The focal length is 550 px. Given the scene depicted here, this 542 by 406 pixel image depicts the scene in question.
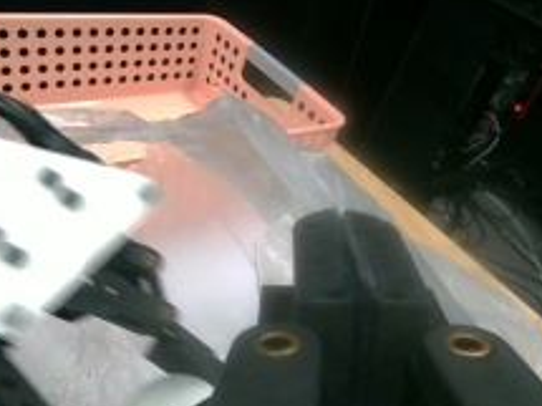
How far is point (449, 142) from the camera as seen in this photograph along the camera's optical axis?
1.84m

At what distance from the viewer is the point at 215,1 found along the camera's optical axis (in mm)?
1353

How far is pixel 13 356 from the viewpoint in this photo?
30.7 centimetres

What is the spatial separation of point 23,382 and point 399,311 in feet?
0.46

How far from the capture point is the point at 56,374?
0.30 meters

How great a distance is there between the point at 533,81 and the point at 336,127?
1.71 m

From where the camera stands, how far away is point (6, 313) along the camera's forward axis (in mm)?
124

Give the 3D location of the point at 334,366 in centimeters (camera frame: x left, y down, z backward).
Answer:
(-1.0, 2.5, -8.1)

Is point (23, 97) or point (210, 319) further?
point (23, 97)

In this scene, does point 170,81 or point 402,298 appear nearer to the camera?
point 402,298

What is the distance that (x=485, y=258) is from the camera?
1.69 meters

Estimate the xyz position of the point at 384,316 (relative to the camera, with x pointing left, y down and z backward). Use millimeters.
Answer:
(-16, 16, -77)

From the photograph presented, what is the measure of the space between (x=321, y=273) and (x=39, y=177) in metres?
0.09

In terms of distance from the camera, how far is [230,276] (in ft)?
1.30

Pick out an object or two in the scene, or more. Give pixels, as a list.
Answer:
- bag (268, 167)
- ball (175, 399)

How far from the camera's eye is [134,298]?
20.9 cm

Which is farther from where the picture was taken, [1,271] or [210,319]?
[210,319]

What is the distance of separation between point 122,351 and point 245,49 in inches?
12.66
